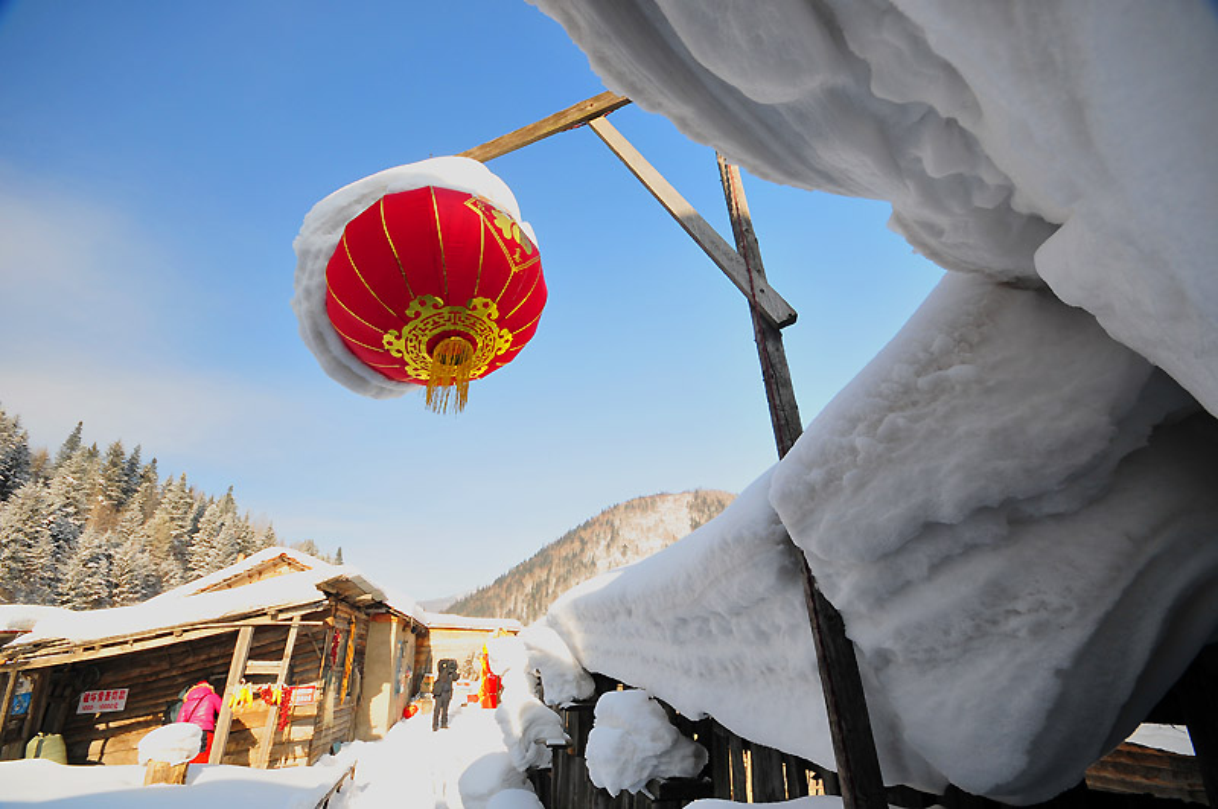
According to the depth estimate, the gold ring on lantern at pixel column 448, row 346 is 223.5 cm from the camera.
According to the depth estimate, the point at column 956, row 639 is 105.9 cm from the camera.
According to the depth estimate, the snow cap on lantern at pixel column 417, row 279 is 209.3 cm from the camera.
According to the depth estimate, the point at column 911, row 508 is 101.9 cm from the camera.
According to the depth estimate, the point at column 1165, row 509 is 98.5 cm from the camera.
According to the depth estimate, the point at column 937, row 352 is 102.5 cm from the camera.
